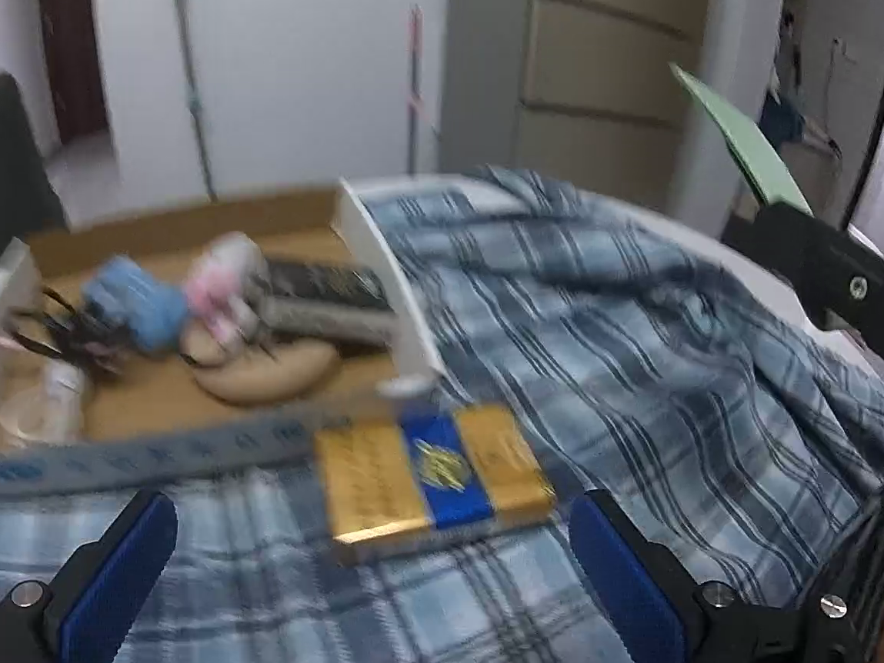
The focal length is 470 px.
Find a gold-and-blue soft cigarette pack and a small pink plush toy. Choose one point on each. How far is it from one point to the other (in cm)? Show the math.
Gold-and-blue soft cigarette pack: pixel (411, 484), depth ~ 17.7 cm
Small pink plush toy: pixel (214, 286), depth ~ 21.7 cm
Difference across the image ~ 12.3 cm
Depth difference = 21.7 - 17.7 = 4.0 cm
Distance = sqrt(difference across the image**2 + depth difference**2) = sqrt(12.3**2 + 4.0**2) = 12.9 cm
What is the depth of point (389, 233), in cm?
34.8
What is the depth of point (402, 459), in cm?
18.6
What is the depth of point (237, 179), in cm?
129.9
